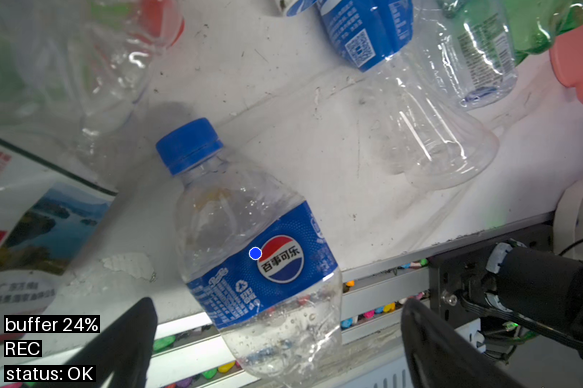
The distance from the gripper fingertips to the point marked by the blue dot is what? 4.5 centimetres
